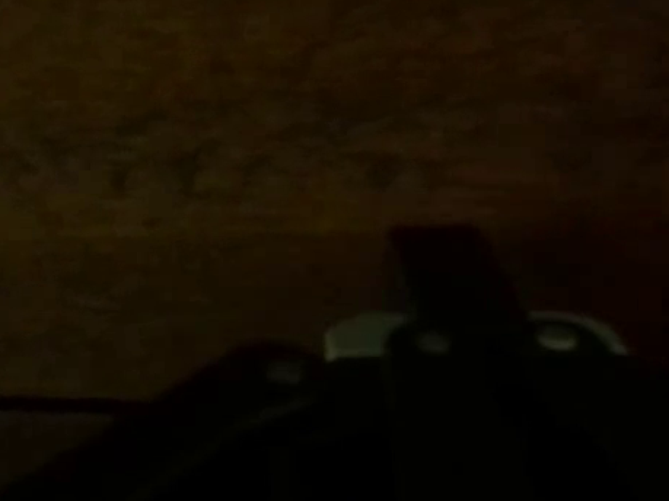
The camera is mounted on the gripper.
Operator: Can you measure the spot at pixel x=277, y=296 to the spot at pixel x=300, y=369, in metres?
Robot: 0.108 m
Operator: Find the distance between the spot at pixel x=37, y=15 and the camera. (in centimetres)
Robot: 23.9 cm
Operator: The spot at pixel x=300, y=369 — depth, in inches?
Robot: 4.8 in
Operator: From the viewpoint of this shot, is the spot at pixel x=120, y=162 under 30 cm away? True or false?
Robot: true
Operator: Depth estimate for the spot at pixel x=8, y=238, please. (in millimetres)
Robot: 250 mm
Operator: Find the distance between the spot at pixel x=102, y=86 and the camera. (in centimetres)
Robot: 23.6 cm
